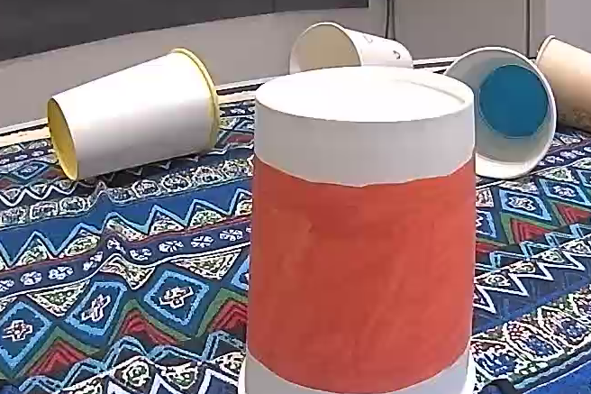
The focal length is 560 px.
When painting this scene from back to front, would the yellow-rimmed cup near (133, 127) be painted before the orange-banded cup near (363, 262)?
(a) no (b) yes
b
Sweeping across the picture rightward, which of the orange-banded cup near (363, 262) or the yellow-rimmed cup near (133, 127) gets touched first?
(a) the orange-banded cup (b) the yellow-rimmed cup
b
A helper must lay a rope straight from the camera to one object. Which requires the longest rope, the orange-banded cup near (363, 262) or the yellow-rimmed cup near (133, 127)?
(a) the orange-banded cup (b) the yellow-rimmed cup
b
In the camera image, is it false that the orange-banded cup near (363, 262) isn't on the yellow-rimmed cup near (133, 127)'s right?
(a) no (b) yes
b
